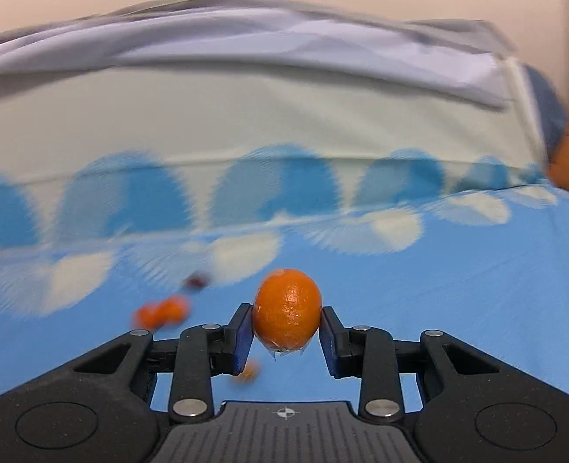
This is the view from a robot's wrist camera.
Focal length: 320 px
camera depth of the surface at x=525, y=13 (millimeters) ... 798
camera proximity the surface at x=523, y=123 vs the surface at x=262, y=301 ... surface at x=262, y=301
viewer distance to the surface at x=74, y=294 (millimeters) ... 438
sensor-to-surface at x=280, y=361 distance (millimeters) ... 339
